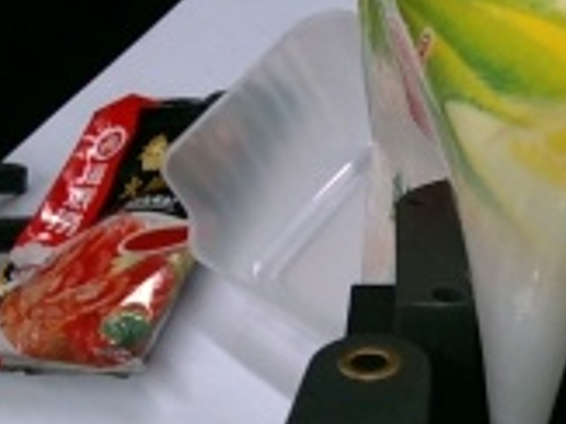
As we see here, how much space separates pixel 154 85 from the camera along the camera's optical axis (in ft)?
2.048

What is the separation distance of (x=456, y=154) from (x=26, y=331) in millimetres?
372

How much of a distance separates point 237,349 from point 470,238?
323mm

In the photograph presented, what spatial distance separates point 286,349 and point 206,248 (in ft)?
0.216

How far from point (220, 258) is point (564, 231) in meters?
0.331

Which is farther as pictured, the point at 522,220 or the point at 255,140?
the point at 255,140

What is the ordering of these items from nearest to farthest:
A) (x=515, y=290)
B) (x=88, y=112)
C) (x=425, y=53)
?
1. (x=515, y=290)
2. (x=425, y=53)
3. (x=88, y=112)

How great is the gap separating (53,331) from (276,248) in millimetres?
124

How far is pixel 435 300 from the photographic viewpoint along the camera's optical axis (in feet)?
0.273

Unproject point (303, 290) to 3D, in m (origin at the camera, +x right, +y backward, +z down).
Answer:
(0.012, -0.403, 0.041)

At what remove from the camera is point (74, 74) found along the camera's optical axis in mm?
1086

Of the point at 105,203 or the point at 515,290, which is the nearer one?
the point at 515,290

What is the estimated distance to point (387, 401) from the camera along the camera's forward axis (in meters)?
0.067

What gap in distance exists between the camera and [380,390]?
69 mm

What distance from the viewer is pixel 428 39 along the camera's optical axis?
13.9 centimetres

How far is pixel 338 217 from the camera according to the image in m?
0.425

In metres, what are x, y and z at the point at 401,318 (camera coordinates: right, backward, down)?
(0.013, -0.082, 0.012)

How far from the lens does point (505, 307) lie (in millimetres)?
82

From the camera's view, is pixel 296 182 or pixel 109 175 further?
pixel 109 175

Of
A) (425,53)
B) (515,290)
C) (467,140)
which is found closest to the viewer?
(515,290)

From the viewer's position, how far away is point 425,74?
134 millimetres

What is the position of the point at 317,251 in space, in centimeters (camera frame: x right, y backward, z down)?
(2.0, -41.6, 2.2)

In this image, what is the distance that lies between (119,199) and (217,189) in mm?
121
